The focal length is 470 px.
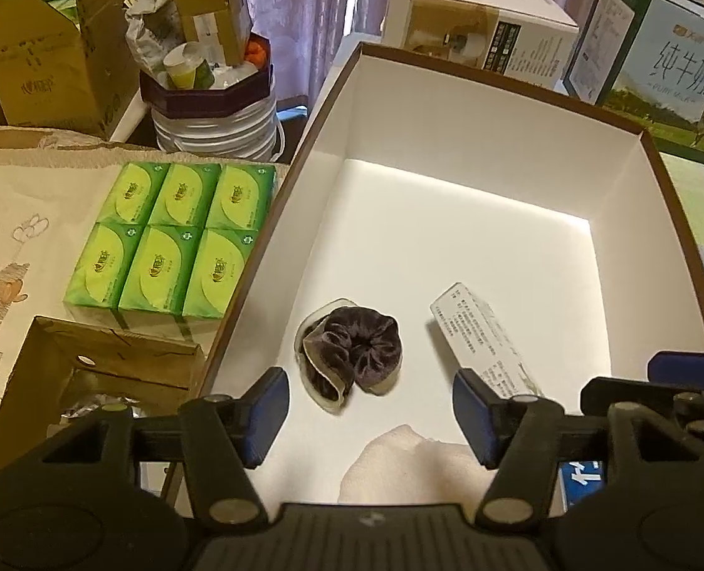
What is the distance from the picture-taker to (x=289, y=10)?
125.3cm

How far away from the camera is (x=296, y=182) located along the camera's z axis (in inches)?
8.80

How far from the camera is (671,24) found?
340 mm

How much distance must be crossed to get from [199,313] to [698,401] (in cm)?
46.1

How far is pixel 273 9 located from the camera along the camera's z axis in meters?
1.250

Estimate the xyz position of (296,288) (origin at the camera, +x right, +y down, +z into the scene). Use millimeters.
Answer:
(-35, 2, 297)

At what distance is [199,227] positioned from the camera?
21.75 inches

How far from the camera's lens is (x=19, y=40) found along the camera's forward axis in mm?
612

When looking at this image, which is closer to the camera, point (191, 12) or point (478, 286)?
point (478, 286)

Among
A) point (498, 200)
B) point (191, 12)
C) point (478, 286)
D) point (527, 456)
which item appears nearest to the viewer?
point (527, 456)

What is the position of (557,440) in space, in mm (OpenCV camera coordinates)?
(39, 30, 80)

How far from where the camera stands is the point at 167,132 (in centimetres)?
88.4

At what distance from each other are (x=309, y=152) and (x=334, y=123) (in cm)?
6.4

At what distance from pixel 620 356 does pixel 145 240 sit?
0.515 m

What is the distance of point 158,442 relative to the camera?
0.088 m

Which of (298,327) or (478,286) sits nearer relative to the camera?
(298,327)

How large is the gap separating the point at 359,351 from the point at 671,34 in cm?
45.2

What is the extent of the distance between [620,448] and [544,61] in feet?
1.443

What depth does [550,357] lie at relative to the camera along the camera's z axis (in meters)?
0.298

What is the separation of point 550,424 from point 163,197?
0.587 metres

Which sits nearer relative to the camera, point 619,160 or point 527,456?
point 527,456

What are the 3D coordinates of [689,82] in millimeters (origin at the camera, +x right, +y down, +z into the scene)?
(384, -229, 391)

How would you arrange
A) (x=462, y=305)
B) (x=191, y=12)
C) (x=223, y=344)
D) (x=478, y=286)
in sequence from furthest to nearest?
(x=191, y=12) → (x=478, y=286) → (x=462, y=305) → (x=223, y=344)
